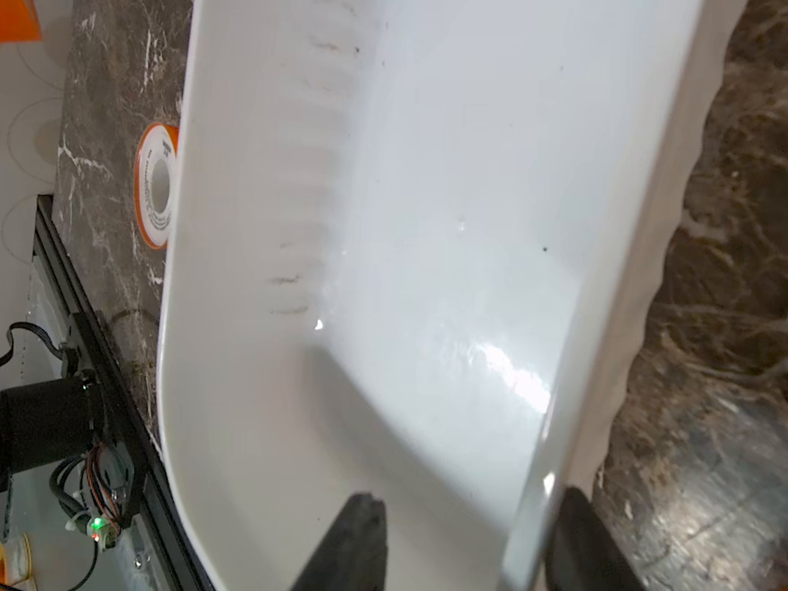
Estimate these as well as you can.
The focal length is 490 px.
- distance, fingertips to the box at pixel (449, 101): 12.1 centimeters
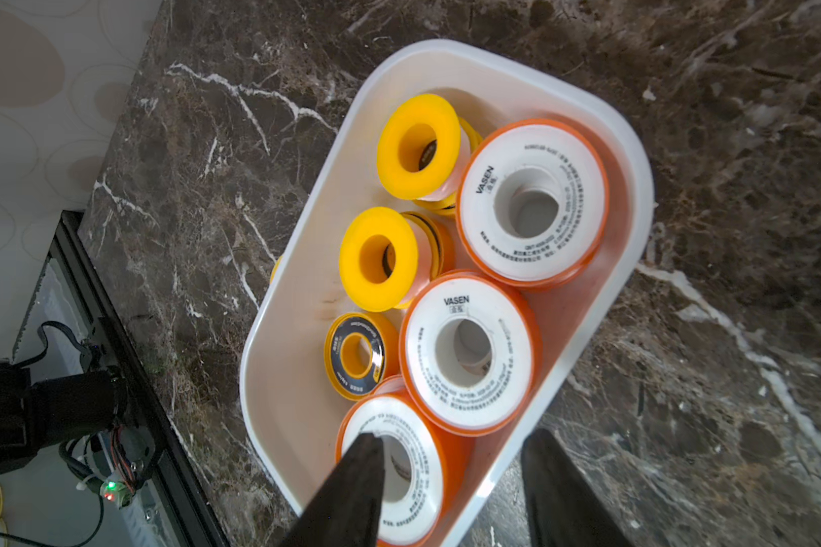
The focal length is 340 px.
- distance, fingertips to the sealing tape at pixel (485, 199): 10.7 centimeters
